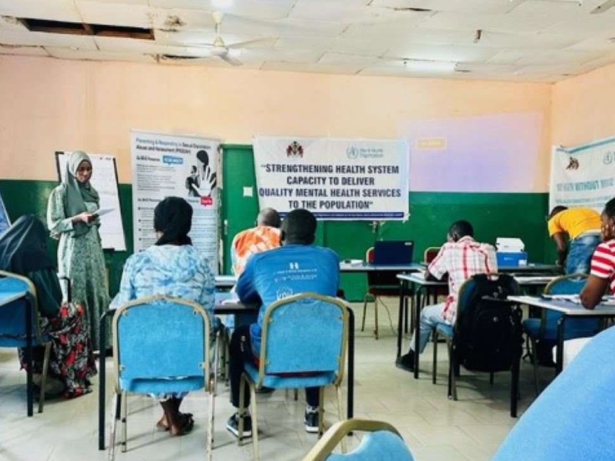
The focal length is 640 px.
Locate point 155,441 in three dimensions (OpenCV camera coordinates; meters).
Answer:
(-0.81, 1.12, 3.36)

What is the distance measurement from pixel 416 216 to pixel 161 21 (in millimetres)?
3996

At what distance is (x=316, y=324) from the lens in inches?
117

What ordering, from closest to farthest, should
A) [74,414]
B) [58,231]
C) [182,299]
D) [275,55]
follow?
[182,299] → [74,414] → [58,231] → [275,55]

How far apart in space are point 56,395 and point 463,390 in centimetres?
275

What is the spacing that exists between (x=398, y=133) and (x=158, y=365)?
20.2ft

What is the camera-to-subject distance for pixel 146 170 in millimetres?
7561

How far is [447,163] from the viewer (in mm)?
8451

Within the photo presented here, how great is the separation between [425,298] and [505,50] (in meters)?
3.06

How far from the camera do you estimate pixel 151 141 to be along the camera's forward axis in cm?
755

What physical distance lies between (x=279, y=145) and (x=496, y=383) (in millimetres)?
4397

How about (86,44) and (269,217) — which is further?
(86,44)

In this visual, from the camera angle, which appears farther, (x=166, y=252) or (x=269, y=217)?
(x=269, y=217)

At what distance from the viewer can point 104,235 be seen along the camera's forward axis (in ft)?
23.8

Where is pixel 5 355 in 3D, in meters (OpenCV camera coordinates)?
(-2.56, 1.06, 5.42)

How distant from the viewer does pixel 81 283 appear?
4.92 metres

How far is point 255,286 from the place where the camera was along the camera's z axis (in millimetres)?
3285

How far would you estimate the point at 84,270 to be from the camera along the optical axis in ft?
16.3

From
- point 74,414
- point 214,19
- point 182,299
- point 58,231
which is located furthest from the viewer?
point 214,19

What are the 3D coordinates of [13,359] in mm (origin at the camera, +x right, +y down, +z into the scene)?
(-2415, 1062, 5257)

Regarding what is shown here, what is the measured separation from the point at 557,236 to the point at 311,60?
3405mm

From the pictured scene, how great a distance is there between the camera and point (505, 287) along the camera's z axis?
409 centimetres
